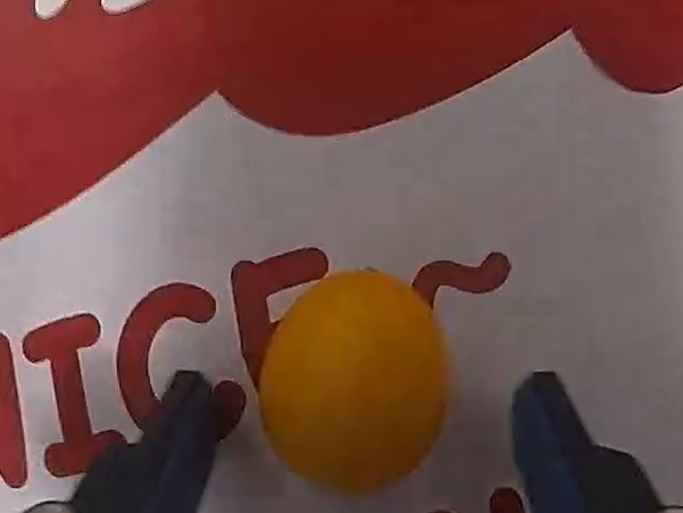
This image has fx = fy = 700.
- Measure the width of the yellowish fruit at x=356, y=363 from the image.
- Around 3.0 cm
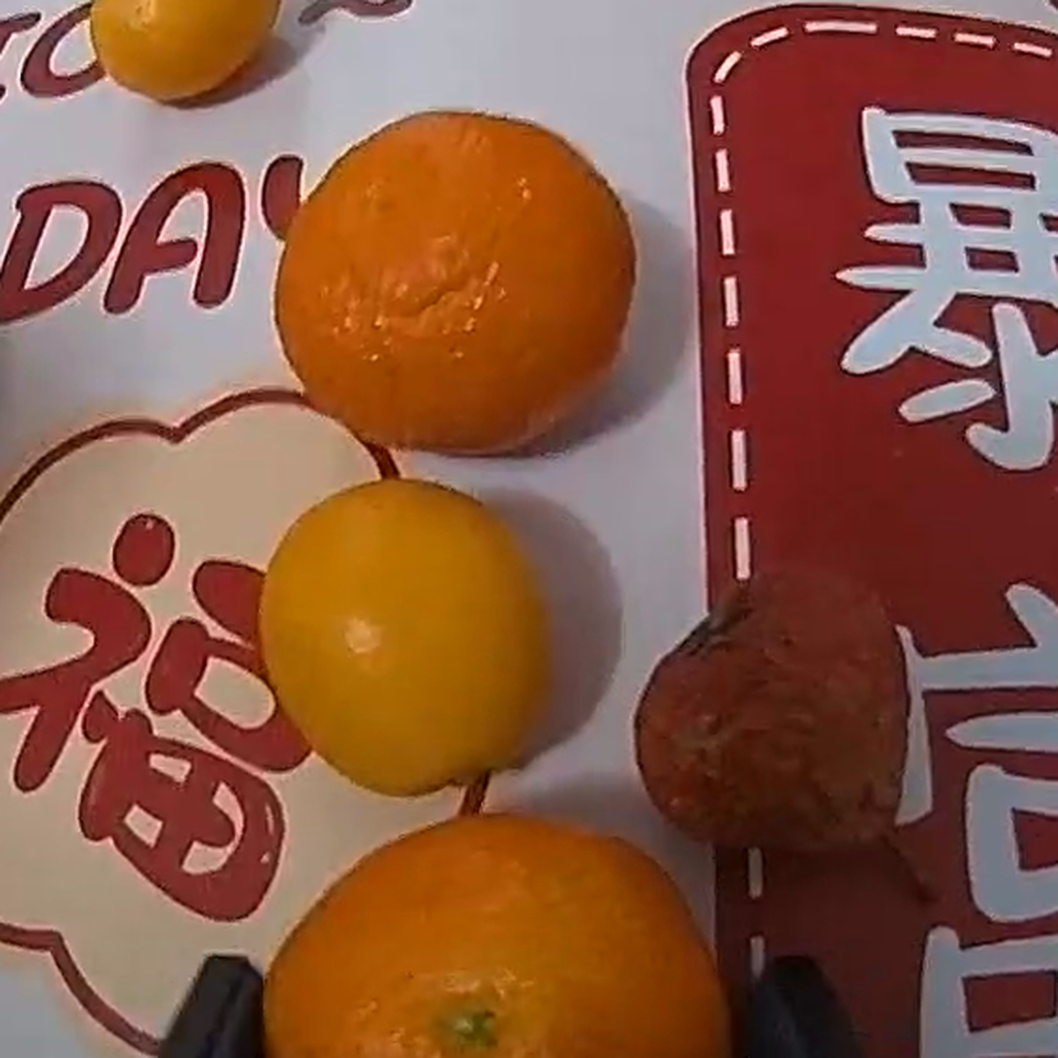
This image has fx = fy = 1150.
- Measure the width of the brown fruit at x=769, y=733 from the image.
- Around 2.8 cm
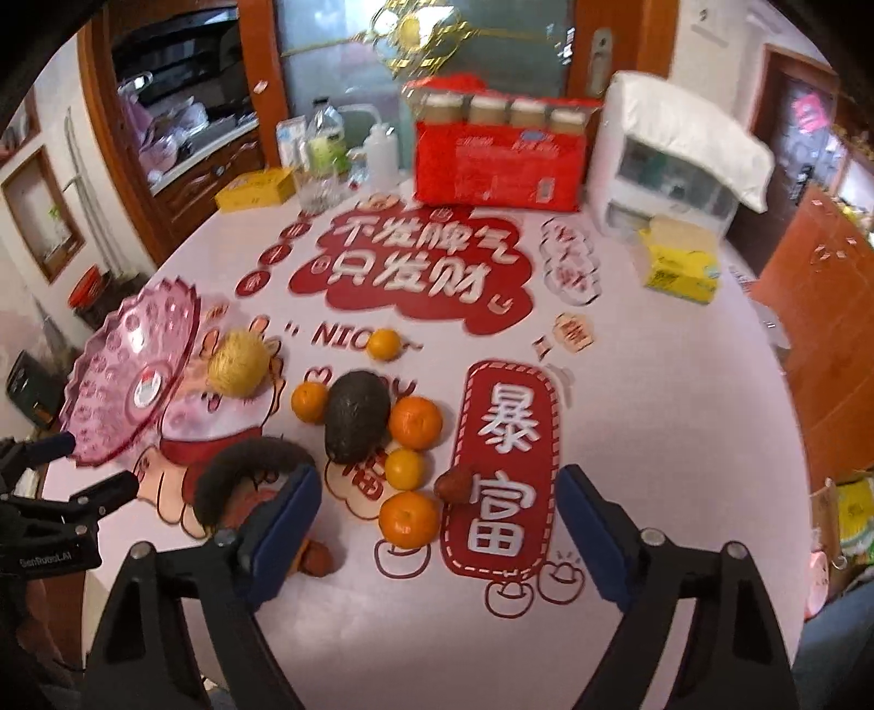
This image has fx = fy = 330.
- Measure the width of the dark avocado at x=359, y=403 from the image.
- Around 5.1 cm
